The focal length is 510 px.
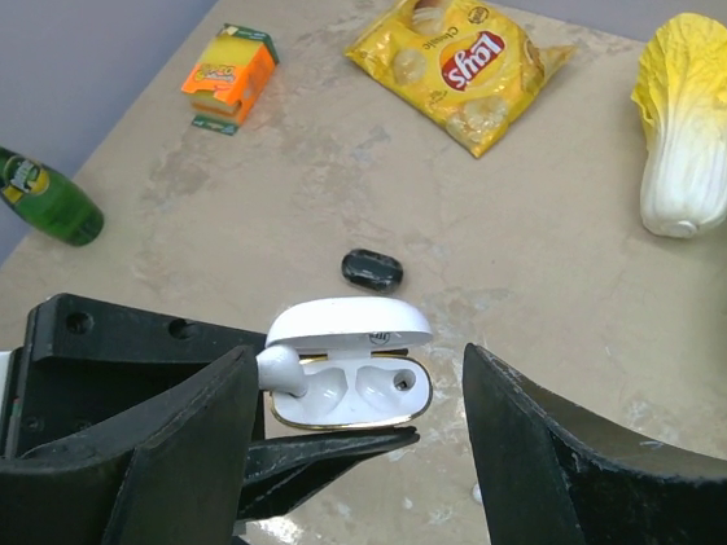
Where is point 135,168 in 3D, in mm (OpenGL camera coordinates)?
(-300, 136, -673)

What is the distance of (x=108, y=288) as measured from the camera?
1.986 ft

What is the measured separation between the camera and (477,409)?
0.414 ft

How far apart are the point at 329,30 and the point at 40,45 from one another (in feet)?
1.182

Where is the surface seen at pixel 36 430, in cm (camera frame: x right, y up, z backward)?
(-10.1, -4.9, -15.4)

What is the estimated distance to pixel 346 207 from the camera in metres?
0.593

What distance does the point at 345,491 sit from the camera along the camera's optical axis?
0.469 meters

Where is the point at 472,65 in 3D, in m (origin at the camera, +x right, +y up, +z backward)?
(0.129, 0.245, -0.613)

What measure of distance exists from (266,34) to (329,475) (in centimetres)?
62.0

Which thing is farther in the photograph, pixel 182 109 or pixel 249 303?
pixel 182 109

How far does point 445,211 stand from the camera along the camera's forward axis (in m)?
0.570

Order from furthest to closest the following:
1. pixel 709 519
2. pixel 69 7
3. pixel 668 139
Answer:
pixel 69 7 → pixel 668 139 → pixel 709 519

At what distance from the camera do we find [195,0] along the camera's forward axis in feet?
2.562

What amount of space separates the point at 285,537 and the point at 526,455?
44.2cm

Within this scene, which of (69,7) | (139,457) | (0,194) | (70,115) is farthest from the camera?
(70,115)

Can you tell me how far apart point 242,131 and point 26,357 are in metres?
0.550

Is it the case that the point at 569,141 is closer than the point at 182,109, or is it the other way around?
the point at 569,141

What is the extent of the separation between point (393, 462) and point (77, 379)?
1.177 feet

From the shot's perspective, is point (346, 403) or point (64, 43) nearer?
point (346, 403)

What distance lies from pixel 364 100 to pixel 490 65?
0.157 meters

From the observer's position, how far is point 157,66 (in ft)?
2.518

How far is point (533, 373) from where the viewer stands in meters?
0.484

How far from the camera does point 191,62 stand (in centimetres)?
73.5
